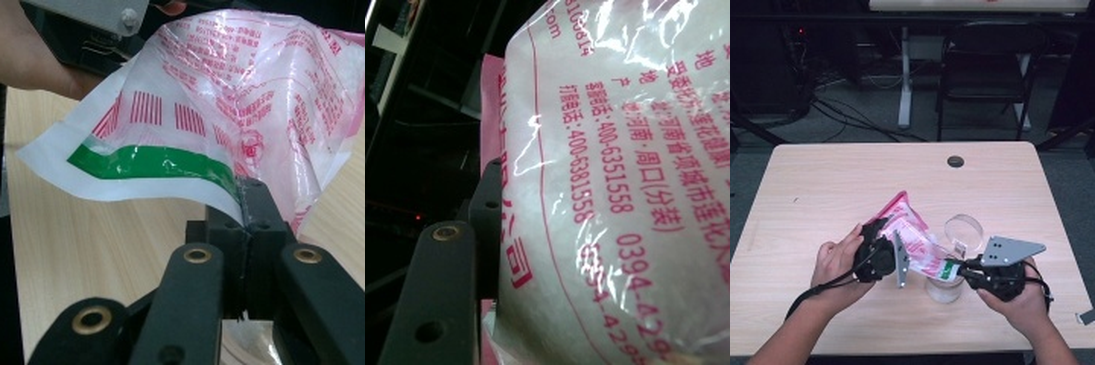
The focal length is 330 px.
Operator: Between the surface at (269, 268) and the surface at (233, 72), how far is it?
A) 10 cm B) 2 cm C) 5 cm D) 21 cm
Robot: A
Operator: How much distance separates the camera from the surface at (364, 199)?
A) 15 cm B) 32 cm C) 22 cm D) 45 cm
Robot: B
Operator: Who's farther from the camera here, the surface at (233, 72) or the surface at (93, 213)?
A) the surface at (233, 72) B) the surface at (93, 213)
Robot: B
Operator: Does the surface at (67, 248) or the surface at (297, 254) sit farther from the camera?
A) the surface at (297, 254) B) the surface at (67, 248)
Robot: B
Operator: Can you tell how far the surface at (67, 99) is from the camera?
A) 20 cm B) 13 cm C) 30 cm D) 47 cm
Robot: D
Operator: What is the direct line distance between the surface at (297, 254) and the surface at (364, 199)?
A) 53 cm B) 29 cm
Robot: B
